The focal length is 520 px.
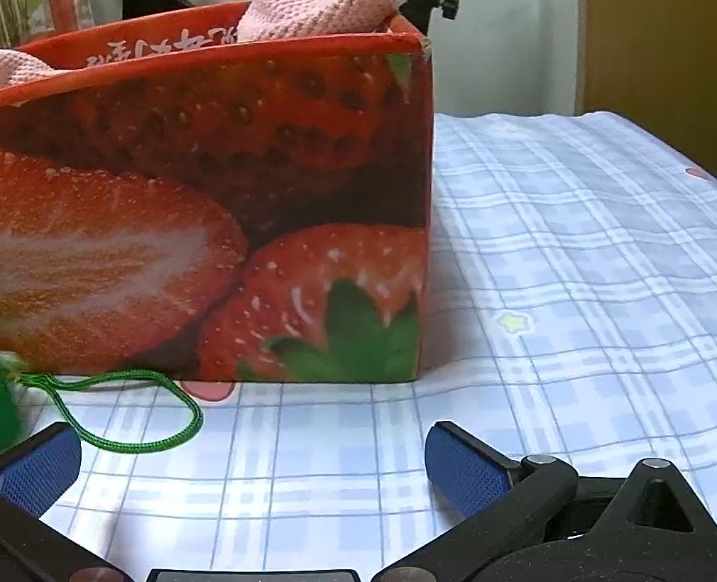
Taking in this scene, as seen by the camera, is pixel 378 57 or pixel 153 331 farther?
pixel 153 331

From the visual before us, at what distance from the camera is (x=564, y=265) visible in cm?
27.2

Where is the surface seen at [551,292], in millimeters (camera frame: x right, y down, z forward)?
(96, 1, 252)

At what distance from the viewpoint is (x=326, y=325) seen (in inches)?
7.47

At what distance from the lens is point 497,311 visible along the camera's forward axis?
24.0cm

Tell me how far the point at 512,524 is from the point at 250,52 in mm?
128

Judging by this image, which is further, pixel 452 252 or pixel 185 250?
pixel 452 252

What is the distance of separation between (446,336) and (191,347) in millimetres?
106

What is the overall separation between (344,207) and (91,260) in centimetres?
9.1

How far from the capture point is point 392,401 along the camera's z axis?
0.197 m

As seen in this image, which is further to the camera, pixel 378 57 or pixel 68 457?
pixel 378 57

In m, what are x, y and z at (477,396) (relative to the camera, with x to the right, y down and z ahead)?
(0.046, 0.039, 0.197)

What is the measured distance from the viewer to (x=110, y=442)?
0.175m

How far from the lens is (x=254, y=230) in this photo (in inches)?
6.56

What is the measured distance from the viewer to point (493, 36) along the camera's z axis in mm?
1114

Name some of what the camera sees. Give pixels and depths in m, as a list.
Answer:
- blue-and-white checked cloth [598, 302]: 0.245 m
- box [165, 231]: 0.166 m

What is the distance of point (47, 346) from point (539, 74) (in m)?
1.224

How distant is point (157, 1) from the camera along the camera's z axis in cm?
93.1
